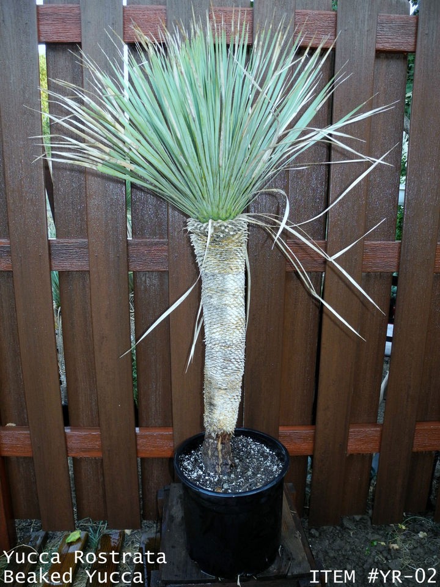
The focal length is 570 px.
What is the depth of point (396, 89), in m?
1.869
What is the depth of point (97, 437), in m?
2.076
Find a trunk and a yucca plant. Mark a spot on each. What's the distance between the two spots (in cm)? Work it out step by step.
Trunk: at (222, 331), depth ~ 156.9 cm
Yucca plant: at (208, 162), depth ~ 143.0 cm
Offset in the image plane ~ 43.3 cm
Depth offset = 156.9 - 143.0 = 13.9 cm
Straight-line distance = sqrt(offset in the image plane**2 + depth offset**2) = sqrt(43.3**2 + 13.9**2) = 45.5 cm
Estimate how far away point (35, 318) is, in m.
1.959
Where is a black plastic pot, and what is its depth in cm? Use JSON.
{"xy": [233, 518], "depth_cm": 159.1}
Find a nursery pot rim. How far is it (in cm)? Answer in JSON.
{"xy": [233, 493], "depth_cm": 155.4}
